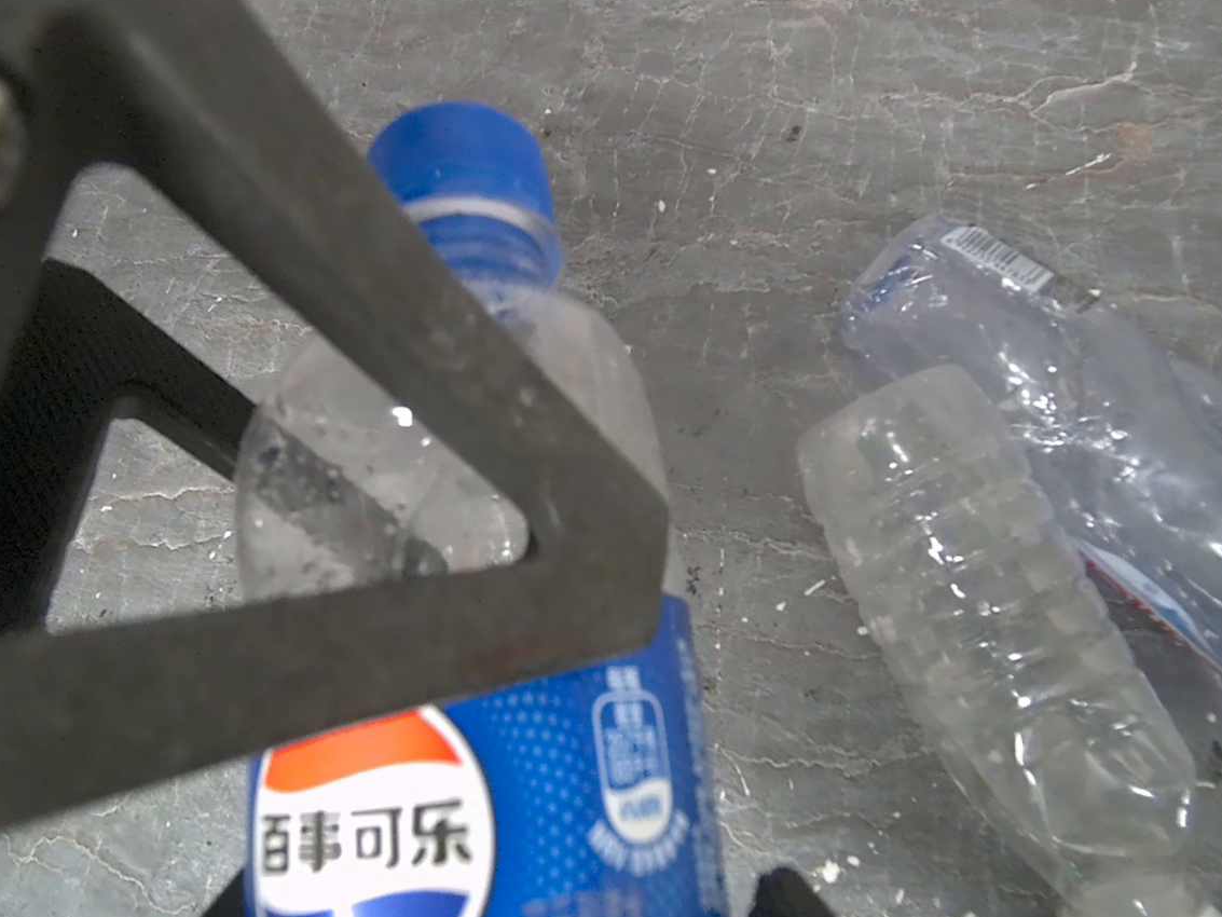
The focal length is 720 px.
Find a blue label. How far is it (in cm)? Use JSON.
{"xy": [490, 908], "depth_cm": 6.5}
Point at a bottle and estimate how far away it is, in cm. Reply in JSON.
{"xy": [1043, 720], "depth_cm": 17.7}
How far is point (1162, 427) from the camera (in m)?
0.193
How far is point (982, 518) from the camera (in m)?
0.186
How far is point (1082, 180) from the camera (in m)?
0.281
